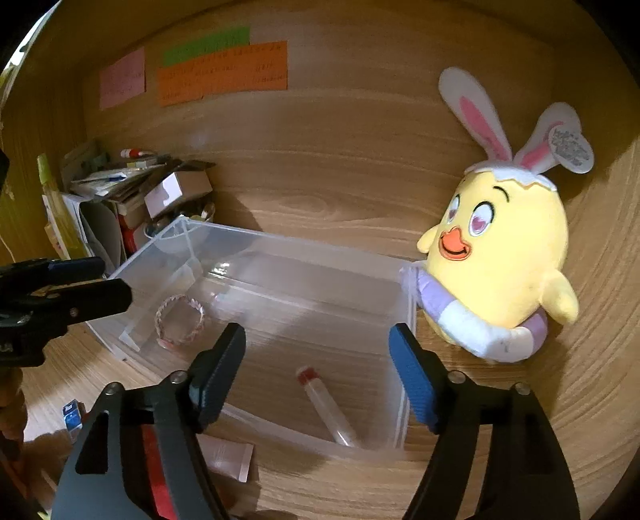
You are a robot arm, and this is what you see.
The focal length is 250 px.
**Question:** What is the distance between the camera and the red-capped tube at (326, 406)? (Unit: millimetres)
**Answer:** I'd say 174 millimetres.

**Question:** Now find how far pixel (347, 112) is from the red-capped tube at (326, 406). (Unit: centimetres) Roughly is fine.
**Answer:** ~29 centimetres

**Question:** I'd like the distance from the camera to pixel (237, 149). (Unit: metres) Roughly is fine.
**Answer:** Roughly 0.29 metres.

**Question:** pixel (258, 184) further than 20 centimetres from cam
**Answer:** yep

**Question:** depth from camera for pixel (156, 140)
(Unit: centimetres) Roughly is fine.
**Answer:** Maybe 30 centimetres.

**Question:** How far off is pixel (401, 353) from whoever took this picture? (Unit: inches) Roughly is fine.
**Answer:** About 4 inches from the camera.

